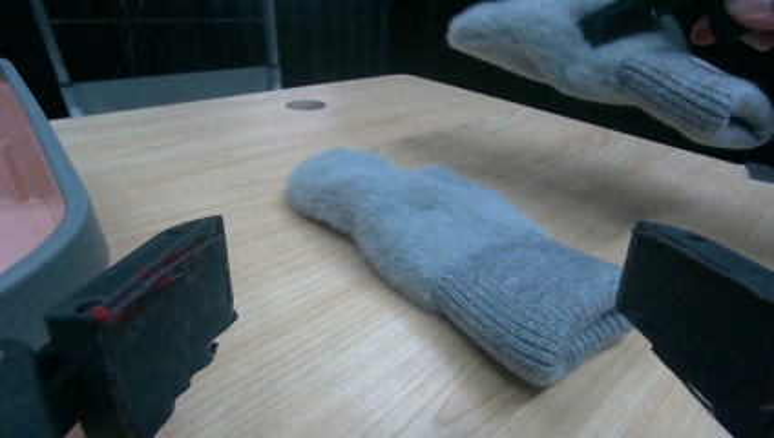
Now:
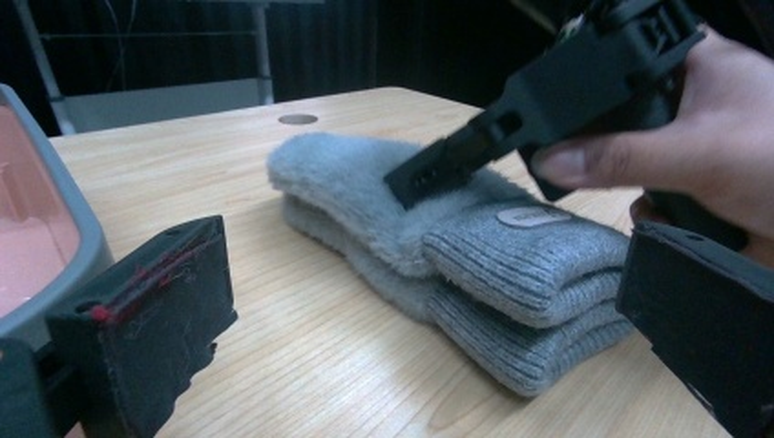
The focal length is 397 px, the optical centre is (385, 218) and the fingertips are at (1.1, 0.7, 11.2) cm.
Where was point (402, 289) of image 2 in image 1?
[409, 276]
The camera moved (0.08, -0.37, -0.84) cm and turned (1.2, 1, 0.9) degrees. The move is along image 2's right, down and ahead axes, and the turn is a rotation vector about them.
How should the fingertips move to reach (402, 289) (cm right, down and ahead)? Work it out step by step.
Match in image 1: (409, 276)
Lens distortion: small
Without the rotation = (409, 276) rotated by (-1.2, -1, -0.9) degrees = (403, 284)
Parallax in y = 284 - 289 = -5 px, too small to triangulate
Depth: about 20.2 cm
Right of the camera = (x - centre x) * depth / focal length = (402 - 385) * 20.2 / 397 = 0.9 cm
Down from the camera = (y - centre y) * depth / focal length = (289 - 218) * 20.2 / 397 = 3.6 cm
Offset = (right, down, depth) - fingertips = (0.9, 3.6, 20.2) - (1.1, 0.7, 11.2) = (-0.2, 2.9, 9.0) cm
Between the fingers? no
